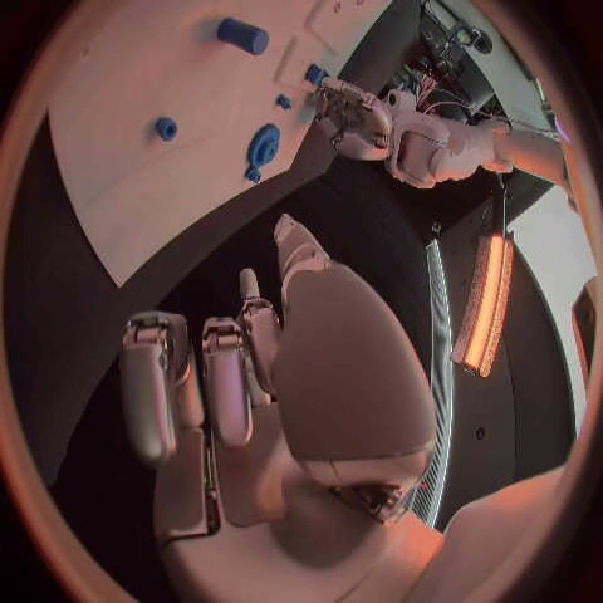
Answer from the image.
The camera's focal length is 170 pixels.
1. The spot at (155, 274) vs the spot at (248, 127), which is nearer the lens? Use a full sentence.
Between the spot at (155, 274) and the spot at (248, 127), the one more in the foreground is the spot at (248, 127).
2. Point to a gear, then give the depth in cm.
(264, 145), 21 cm
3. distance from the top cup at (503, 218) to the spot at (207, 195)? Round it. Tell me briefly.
This photo doesn't show any top cup.
